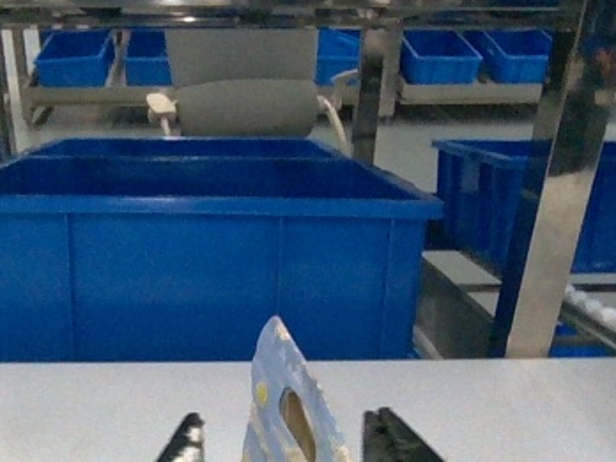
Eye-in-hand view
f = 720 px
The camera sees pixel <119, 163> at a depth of 954 mm.
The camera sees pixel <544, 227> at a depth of 577 mm.
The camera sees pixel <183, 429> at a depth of 93 mm.
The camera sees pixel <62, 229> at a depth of 615 mm.
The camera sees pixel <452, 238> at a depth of 1257 mm.
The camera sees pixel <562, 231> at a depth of 580 mm.
